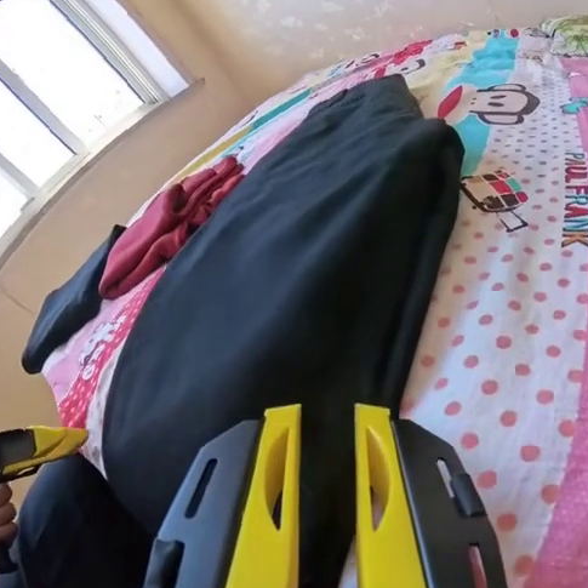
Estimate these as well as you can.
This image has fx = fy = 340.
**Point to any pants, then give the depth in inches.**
x=284, y=262, 12 inches

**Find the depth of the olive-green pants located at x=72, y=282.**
I can't tell, because I don't see any olive-green pants.

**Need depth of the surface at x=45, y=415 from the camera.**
The depth is 47 inches.

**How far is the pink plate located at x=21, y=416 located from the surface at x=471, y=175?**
I don't see the pink plate anywhere in the frame.

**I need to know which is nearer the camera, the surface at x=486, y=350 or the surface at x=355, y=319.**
The surface at x=486, y=350 sits closer.

